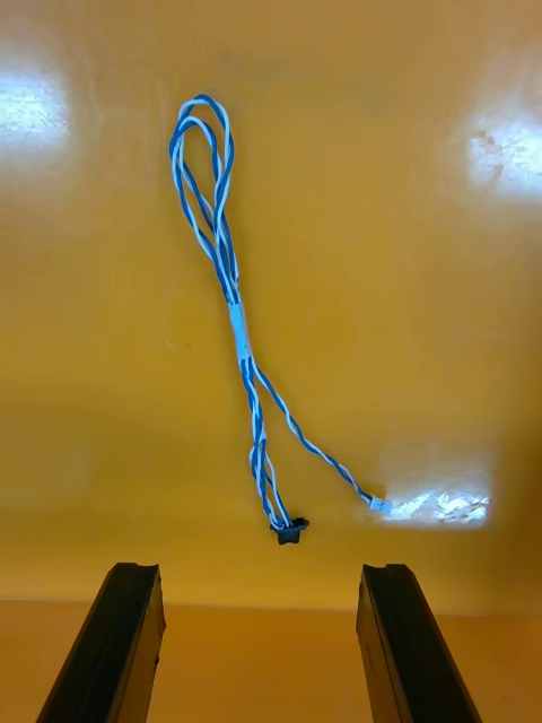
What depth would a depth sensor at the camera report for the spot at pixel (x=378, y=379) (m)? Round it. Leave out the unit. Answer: 0.16
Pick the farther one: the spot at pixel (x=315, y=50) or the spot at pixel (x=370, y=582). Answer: spot at pixel (x=315, y=50)
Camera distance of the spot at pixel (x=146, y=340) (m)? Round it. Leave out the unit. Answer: 0.15
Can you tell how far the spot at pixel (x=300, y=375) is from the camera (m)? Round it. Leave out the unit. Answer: 0.16
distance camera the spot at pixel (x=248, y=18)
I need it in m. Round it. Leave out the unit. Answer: 0.12
